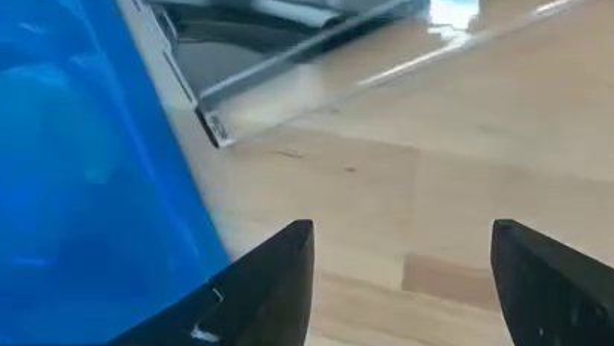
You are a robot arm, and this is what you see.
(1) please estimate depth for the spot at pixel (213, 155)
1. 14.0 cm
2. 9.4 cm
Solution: 1.
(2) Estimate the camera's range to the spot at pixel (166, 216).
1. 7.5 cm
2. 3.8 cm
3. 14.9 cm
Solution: 3.
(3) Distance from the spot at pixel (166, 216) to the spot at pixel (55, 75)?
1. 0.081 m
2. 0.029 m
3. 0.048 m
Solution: 3.
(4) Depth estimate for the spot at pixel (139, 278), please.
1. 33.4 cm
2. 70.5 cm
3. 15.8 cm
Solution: 3.
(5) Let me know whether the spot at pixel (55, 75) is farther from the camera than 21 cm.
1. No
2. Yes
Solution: 1.
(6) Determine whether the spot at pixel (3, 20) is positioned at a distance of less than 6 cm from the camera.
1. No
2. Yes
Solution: 1.
